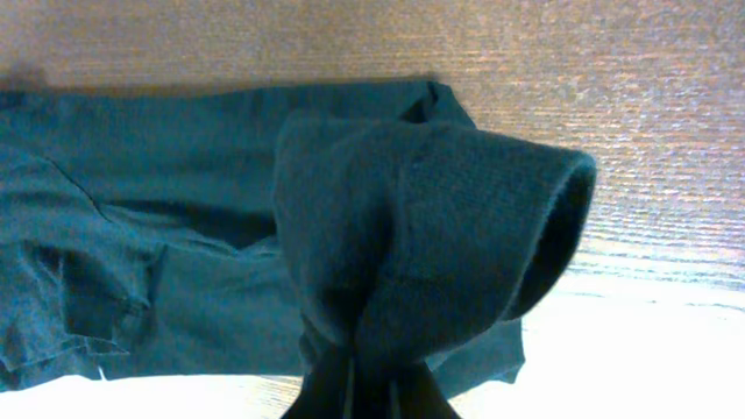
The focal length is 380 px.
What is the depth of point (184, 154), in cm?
21.3
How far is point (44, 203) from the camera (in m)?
0.24
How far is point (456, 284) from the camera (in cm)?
8.7
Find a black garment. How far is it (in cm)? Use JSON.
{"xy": [148, 289], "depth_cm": 22.8}
